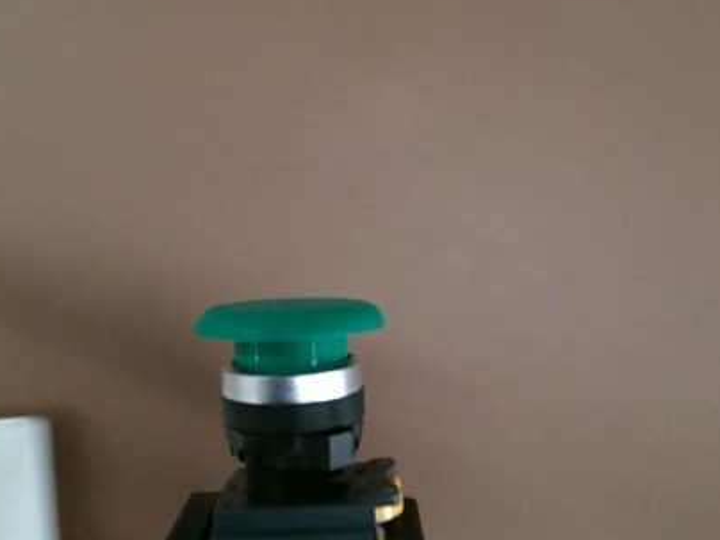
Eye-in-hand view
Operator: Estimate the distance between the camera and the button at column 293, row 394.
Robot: About 13.3 cm.
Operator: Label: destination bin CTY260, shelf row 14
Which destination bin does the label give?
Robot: CTY260
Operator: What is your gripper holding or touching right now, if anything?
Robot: Nothing that can be seen
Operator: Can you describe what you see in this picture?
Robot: A green mushroom-shaped push button with a silver collar and black base stands in front of a plain brown surface, with part of a pale object at the lower left edge.
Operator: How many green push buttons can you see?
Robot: One
